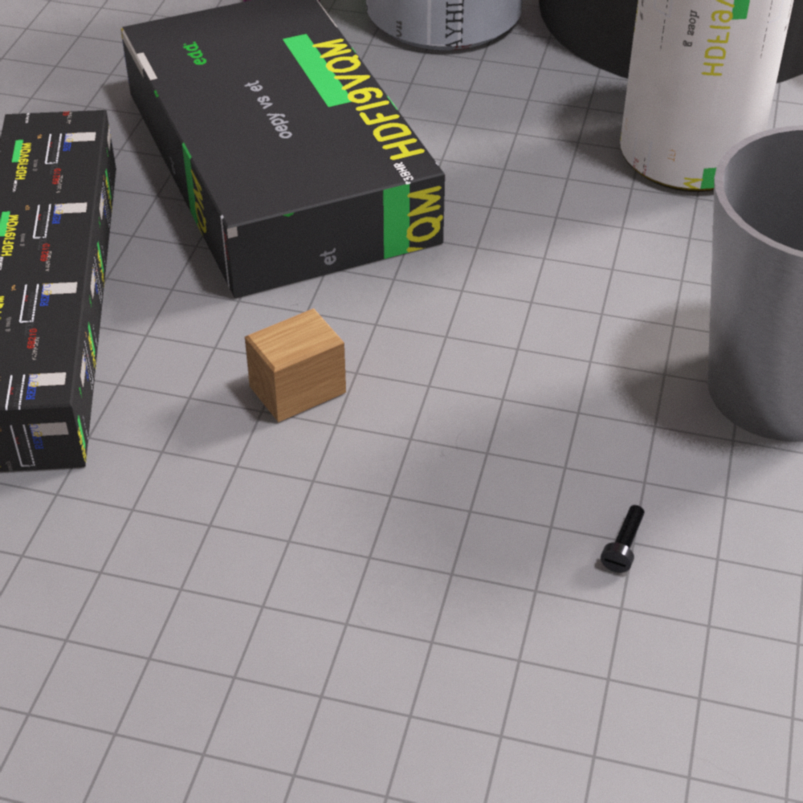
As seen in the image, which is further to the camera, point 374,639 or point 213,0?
point 213,0

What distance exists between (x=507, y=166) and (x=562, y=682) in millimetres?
290

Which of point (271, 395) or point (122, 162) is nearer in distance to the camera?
point (271, 395)

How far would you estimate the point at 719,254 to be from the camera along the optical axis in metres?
0.53

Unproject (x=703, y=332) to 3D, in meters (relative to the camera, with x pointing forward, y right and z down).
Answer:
(0.608, 0.126, -0.029)

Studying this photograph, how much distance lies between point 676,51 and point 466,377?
0.566ft

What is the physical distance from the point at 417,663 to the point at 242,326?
18.4 centimetres

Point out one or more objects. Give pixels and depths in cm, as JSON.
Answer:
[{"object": "box", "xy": [51, 282], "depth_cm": 57.8}, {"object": "block", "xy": [295, 364], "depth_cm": 55.5}]

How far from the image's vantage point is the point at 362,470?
55.3cm

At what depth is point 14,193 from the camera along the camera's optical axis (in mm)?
619

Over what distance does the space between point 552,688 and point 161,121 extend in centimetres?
33.3

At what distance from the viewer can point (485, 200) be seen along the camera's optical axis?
2.206 ft

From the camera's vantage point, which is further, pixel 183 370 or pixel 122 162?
pixel 122 162

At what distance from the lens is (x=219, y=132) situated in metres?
0.64

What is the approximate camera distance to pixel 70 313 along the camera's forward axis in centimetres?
56.5

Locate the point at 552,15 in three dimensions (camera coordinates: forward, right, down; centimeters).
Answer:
(76.8, 8.0, -20.4)

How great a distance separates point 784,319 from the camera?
1.684 feet

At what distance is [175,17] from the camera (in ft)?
2.34
